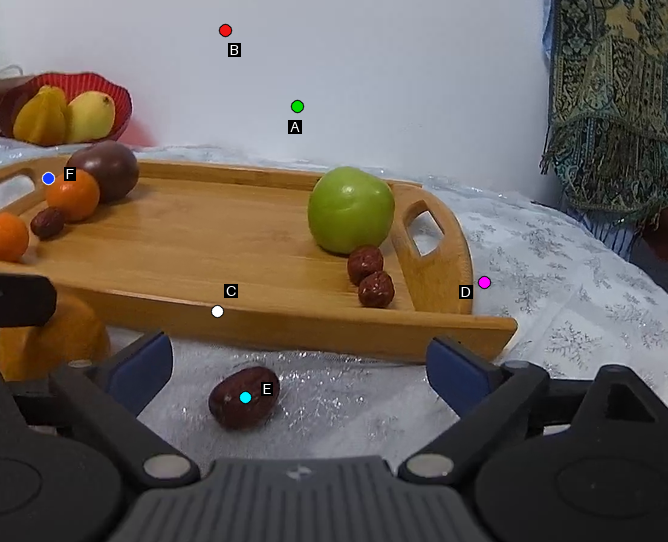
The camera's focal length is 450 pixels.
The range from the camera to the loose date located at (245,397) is 17.2 cm.
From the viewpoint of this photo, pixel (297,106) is 71.7 cm away.
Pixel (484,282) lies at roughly 30.8 cm from the camera.
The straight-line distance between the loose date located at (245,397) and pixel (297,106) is 63.5 cm.
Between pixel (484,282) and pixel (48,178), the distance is 38.9 cm.
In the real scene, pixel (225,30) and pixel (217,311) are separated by 63.2 cm, point to point.
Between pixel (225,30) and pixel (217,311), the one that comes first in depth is pixel (217,311).
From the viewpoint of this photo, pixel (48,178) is 35.5 cm away.
